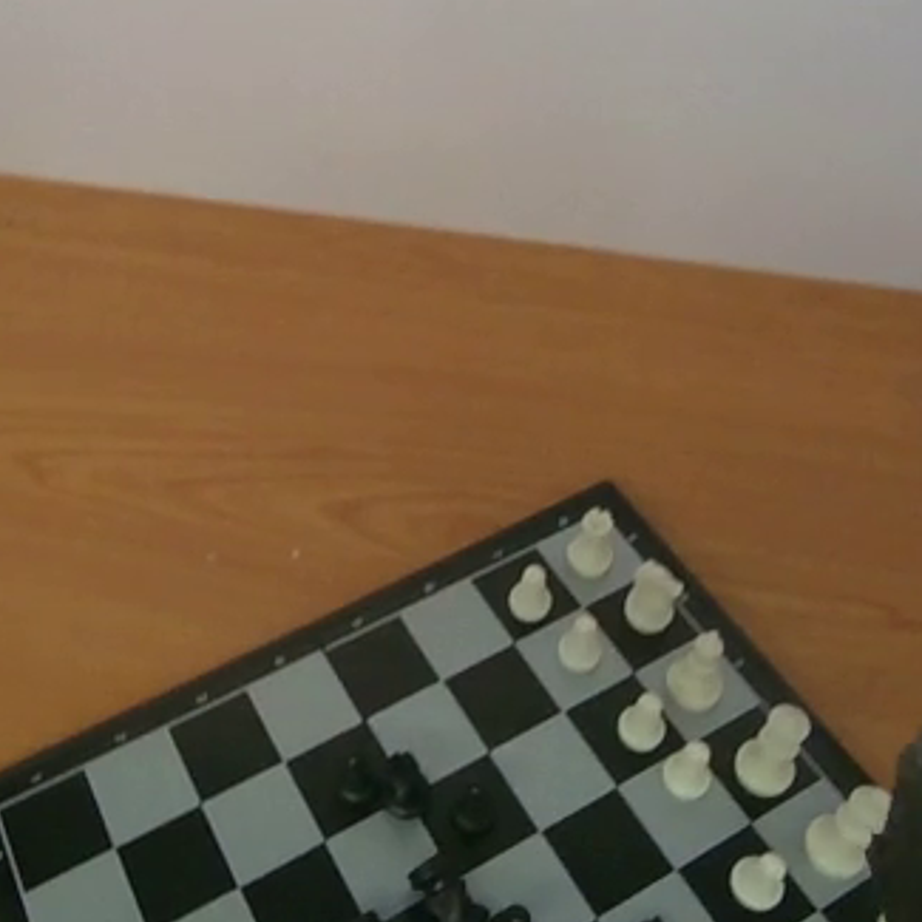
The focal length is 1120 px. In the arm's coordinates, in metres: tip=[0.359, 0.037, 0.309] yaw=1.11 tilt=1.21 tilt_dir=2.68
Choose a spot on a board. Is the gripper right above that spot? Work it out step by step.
Board: at (168, 863)
Going straight down, the gripper lands: below the image
Error right in the image ~ -0.065 m
Error up in the image ~ 0.094 m
Image right, in the arm's axes = (cos(yaw), sin(yaw)) = (cos(1.11), sin(1.11)) = (0.445, 0.896)
Image up, in the arm's axes = (-sin(yaw), cos(yaw)) = (-0.896, 0.445)
Move = error right * image right + error up * image up = -0.065 * (0.445, 0.896) + 0.094 * (-0.896, 0.445) = (-0.113, -0.016) m
Goal = tip + move = (0.359, 0.037) + (-0.113, -0.016) = (0.246, 0.021) m
Distance to move = sqrt((-0.113)**2 + (-0.016)**2) = 0.114 m
Lined up (within 0.02 m)? 0.114 >= 0.02, so no
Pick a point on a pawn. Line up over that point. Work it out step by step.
Pawn: at (693, 679)
Going straight down, the gripper lands: below the image
Error right in the image ~ 0.116 m
Error up in the image ~ 0.154 m
Image right, in the arm's axes = (cos(yaw), sin(yaw)) = (cos(1.11), sin(1.11)) = (0.445, 0.896)
Image up, in the arm's axes = (-sin(yaw), cos(yaw)) = (-0.896, 0.445)
Move = error right * image right + error up * image up = 0.116 * (0.445, 0.896) + 0.154 * (-0.896, 0.445) = (-0.086, 0.172) m
Goal = tip + move = (0.359, 0.037) + (-0.086, 0.172) = (0.273, 0.209) m
Distance to move = sqrt((-0.086)**2 + 0.172**2) = 0.192 m
Already lined up (within 0.02 m)? 0.192 >= 0.02, so no
